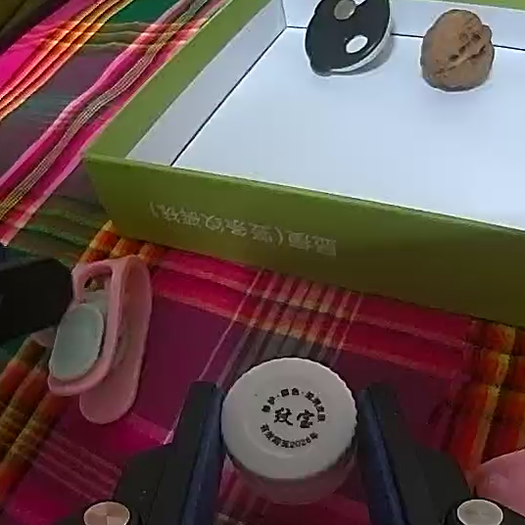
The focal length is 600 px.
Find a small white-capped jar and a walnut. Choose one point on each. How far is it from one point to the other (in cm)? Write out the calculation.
Small white-capped jar: at (286, 423), depth ≈ 11.1 cm
Walnut: at (456, 49), depth ≈ 20.5 cm
Gap across the image ≈ 12.3 cm
Depth gap = 20.5 − 11.1 = 9.4 cm
Distance = √(gap across the image² + depth gap²) = √(12.3² + 9.4²) = 15.5 cm
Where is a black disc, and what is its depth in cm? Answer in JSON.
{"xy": [348, 27], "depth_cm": 23.3}
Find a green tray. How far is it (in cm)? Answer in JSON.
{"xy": [486, 268], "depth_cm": 13.7}
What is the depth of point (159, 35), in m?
0.301
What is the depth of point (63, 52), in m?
0.313
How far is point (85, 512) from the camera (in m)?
0.077
